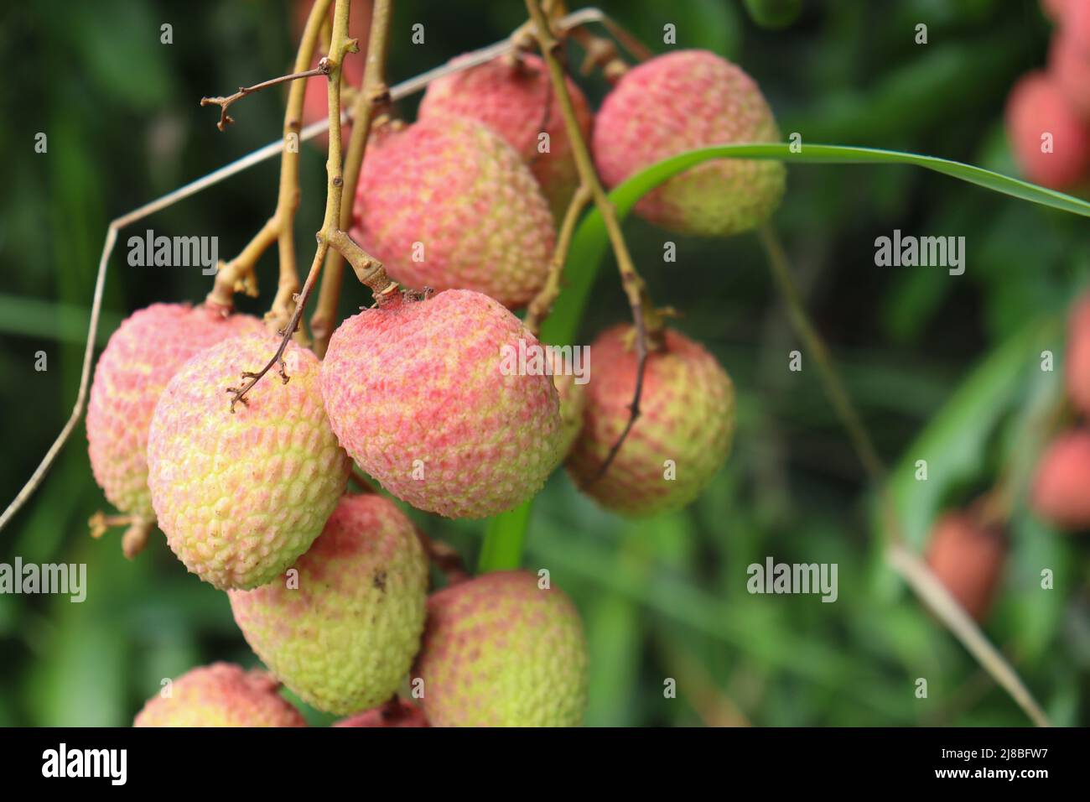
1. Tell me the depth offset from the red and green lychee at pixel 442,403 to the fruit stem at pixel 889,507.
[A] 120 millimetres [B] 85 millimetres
A
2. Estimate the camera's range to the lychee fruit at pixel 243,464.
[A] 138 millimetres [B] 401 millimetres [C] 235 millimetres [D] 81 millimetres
C
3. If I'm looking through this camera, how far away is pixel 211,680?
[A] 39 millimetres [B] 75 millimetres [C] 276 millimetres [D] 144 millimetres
C
